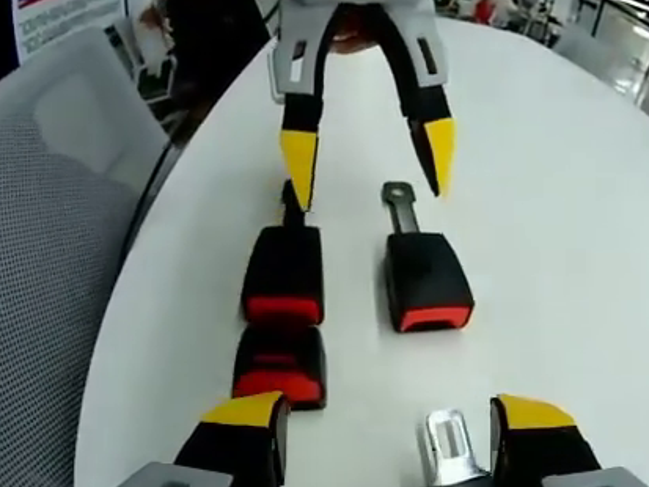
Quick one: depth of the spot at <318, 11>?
Approximately 16.0 cm.
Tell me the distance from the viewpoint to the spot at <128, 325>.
Approximately 21.4 cm.
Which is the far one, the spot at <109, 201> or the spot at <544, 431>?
The spot at <109, 201>.
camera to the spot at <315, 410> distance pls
Approximately 17.8 cm.
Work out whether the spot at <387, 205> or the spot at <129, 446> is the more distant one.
The spot at <387, 205>.
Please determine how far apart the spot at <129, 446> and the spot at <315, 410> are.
Approximately 12.6 cm.
